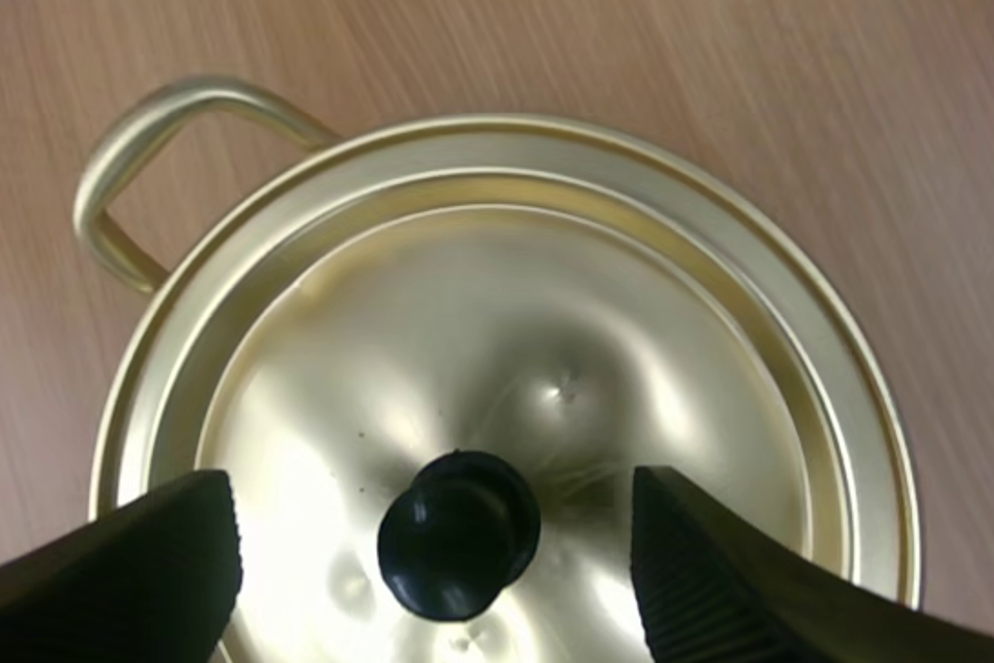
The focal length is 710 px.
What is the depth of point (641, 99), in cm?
21.6
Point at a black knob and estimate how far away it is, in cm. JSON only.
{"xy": [457, 534], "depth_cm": 11.8}
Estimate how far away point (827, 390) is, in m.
0.14
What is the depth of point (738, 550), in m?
0.08
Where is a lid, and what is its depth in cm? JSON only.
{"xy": [539, 294], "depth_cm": 15.5}
